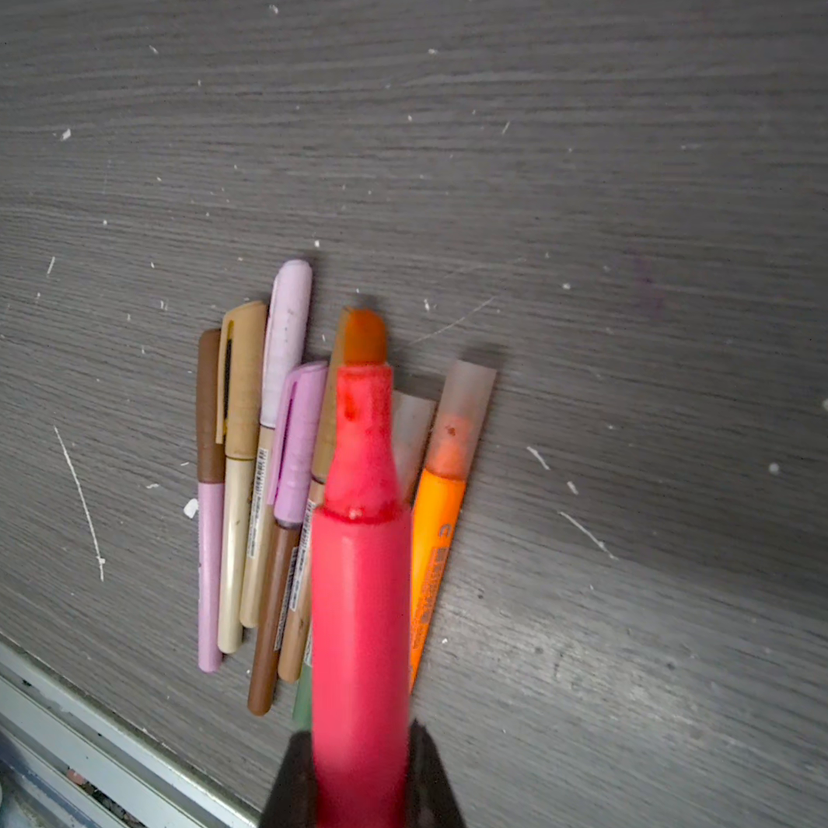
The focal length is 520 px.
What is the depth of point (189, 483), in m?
0.236
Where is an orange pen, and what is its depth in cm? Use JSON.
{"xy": [471, 381], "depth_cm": 16.6}
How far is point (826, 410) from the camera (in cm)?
13.8
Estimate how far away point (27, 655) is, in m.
0.304
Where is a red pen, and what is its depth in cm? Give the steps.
Pixel: (362, 523)
Endpoints: (314, 615), (409, 615)
Apparent span = 409 - 314 = 95 px
Physical span: about 1.3 cm
Depth = focal length * physical span / apparent span = 520 * 1.3 / 95 = 7.1 cm
